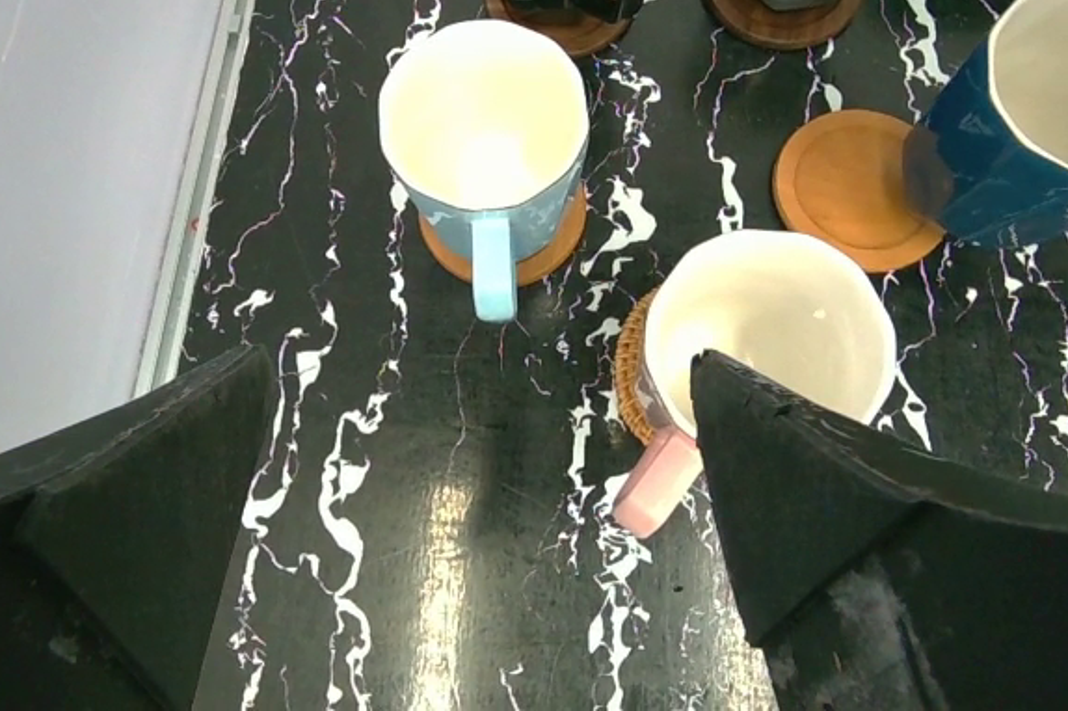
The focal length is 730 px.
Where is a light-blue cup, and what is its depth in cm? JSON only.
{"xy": [484, 110], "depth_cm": 30.6}
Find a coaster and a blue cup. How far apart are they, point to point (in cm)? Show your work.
Coaster: pixel (840, 170), depth ≈ 38.0 cm
Blue cup: pixel (992, 151), depth ≈ 26.0 cm
Offset in the image plane ≈ 1.0 cm
Depth offset = 38.0 − 26.0 = 12.0 cm
Distance = √(offset in the image plane² + depth offset²) = √(1.0² + 12.0²) = 12.0 cm
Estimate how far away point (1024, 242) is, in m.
0.306
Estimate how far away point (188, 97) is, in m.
0.435
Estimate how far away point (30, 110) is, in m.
0.332
